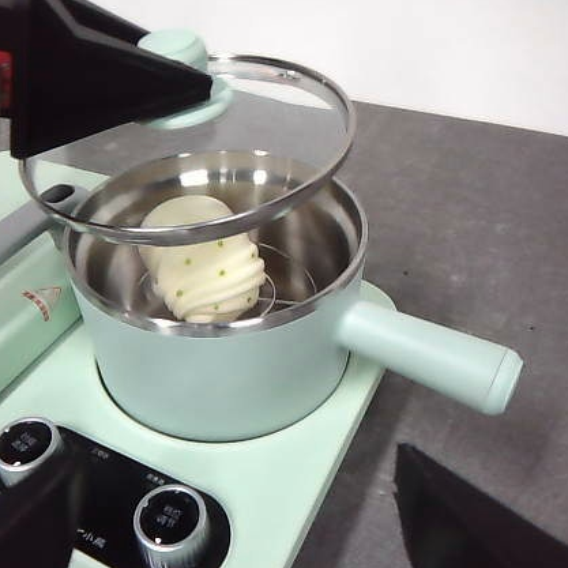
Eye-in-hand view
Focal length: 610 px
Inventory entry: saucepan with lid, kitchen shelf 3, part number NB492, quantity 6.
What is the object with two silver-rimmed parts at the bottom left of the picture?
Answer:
A control panel with knobs
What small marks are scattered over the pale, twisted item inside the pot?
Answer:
Green specks
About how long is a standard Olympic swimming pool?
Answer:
50 metres
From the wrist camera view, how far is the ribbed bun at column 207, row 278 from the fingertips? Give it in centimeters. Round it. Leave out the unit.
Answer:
20
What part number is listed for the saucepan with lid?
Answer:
The part number listed is NB492.
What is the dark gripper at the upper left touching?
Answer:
The knob of a glass lid
